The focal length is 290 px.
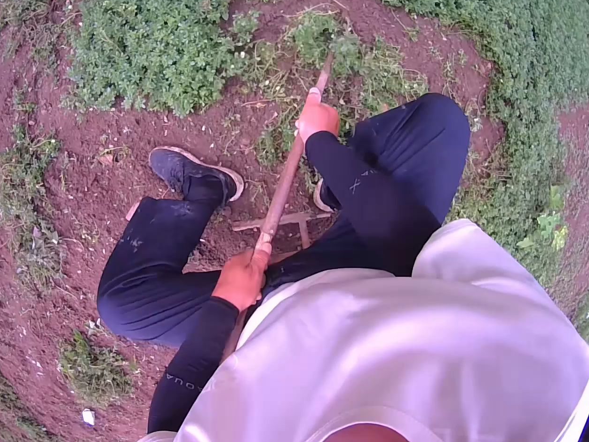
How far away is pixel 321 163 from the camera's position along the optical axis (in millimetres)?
473

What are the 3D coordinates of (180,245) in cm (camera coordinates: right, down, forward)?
(-23.4, 5.1, 56.4)

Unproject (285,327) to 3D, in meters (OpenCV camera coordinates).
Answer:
(-0.008, 0.103, 0.267)

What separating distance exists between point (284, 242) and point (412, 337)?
689mm

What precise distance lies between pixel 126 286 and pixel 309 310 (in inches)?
13.86

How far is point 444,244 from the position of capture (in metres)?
0.26

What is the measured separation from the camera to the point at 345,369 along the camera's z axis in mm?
182

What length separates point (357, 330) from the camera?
20.8cm

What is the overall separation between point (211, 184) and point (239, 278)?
347 millimetres

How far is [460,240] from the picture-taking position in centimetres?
25.4

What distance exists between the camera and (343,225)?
474mm

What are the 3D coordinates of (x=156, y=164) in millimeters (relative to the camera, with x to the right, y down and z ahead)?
(-370, -154, 705)

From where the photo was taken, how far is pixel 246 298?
15.72 inches

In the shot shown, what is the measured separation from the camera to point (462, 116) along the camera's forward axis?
0.39 m

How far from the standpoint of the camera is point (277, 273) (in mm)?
461

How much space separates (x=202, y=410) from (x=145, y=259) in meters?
0.37

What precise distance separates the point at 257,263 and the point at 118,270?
0.28 metres
